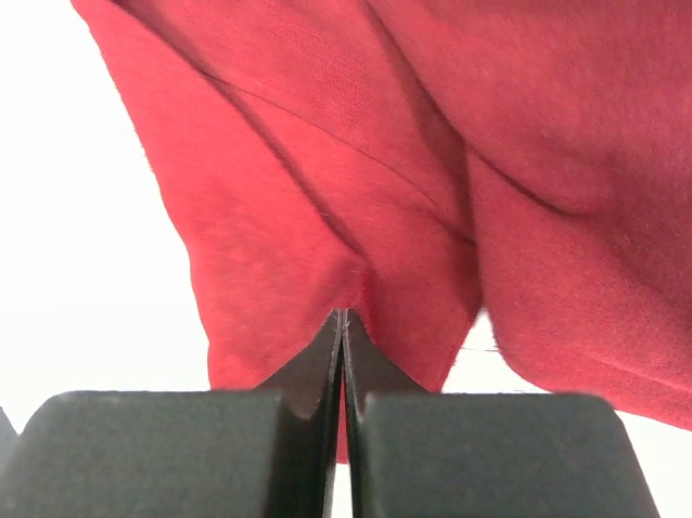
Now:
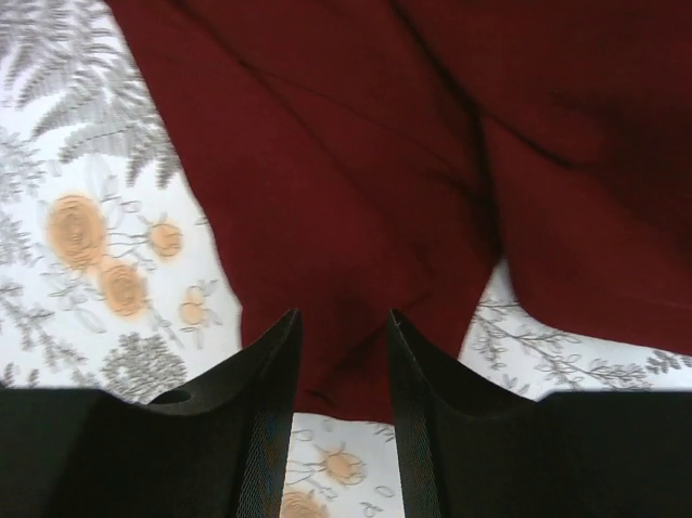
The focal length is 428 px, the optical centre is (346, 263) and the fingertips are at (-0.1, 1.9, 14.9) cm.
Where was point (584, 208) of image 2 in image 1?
[576, 264]
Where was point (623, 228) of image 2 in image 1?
[619, 290]
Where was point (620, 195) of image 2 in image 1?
[620, 253]
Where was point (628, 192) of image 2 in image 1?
[628, 251]
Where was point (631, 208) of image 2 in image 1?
[631, 269]
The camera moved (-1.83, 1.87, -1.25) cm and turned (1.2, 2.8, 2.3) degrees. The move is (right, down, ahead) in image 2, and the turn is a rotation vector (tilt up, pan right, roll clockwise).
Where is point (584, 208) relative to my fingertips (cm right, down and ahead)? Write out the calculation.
Same point in image 1: (576, 264)
Lens distortion: small
Without the rotation = (576, 264) rotated by (-1.2, -2.8, -2.3) degrees = (550, 264)
Shift in y = 264 - 208 = 56 px
Pixels from centre = 264 - 263 = 1 px
Depth = (focal length × move down - pixels from centre × move ahead) / shift = (428 × 1.87 - 1 × (-1.25)) / 56 = (800.36 - (-1.25)) / 56 = 801.61 / 56 = 14.3 cm
Right of the camera = (x - centre x) × depth / focal length = (584 - 346) × 14.3 / 428 = 8.0 cm
Down from the camera = (y - centre y) × depth / focal length = (208 - 263) × 14.3 / 428 = -1.8 cm
From the fingertips = (right, down, depth) - fingertips = (8.0, -1.8, 14.3) - (-0.1, 1.9, 14.9) = (8.1, -3.7, -0.6) cm
Between the fingers? no
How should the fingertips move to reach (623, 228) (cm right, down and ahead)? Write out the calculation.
Same point in image 1: (619, 290)
Lens distortion: small
Without the rotation = (619, 290) rotated by (-1.2, -2.8, -2.3) degrees = (592, 288)
Shift in y = 288 - 228 = 60 px
Pixels from centre = 288 - 263 = 25 px
Depth = (focal length × move down - pixels from centre × move ahead) / shift = (428 × 1.87 - 25 × (-1.25)) / 60 = (800.36 - (-31.25)) / 60 = 831.61 / 60 = 13.9 cm
Right of the camera ≈ 9.2 cm
Down from the camera ≈ -1.2 cm
From the fingertips = (right, down, depth) - fingertips = (9.2, -1.2, 13.9) - (-0.1, 1.9, 14.9) = (9.3, -3.1, -1.0) cm
Between the fingers? no
